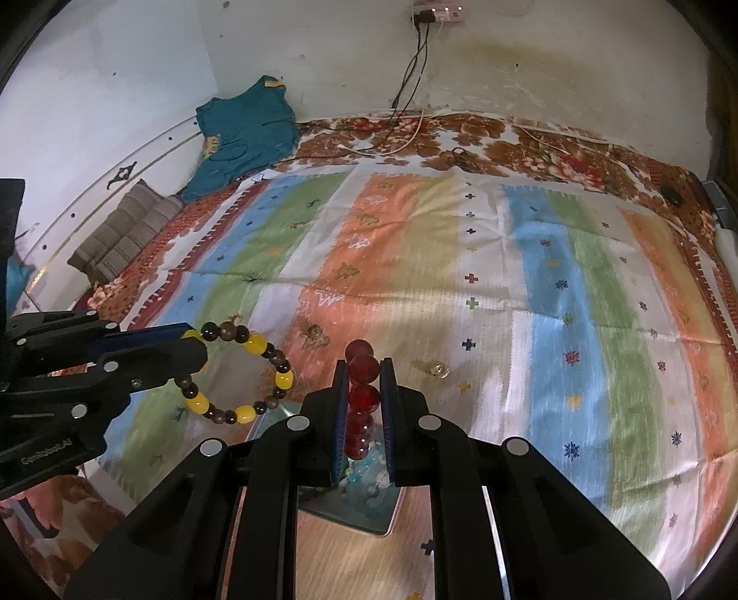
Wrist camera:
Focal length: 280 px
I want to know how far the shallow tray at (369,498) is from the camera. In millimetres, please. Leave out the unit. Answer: 222
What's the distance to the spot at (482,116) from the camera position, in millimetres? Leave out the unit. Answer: 724
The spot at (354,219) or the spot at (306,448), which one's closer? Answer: spot at (306,448)
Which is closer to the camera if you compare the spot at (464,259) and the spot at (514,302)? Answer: spot at (514,302)
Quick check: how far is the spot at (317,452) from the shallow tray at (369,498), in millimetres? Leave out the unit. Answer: 211
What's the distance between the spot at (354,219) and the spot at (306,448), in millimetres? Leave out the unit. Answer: 490
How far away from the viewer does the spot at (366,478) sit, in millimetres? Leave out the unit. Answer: 237
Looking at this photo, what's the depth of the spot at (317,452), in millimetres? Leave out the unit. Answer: 69
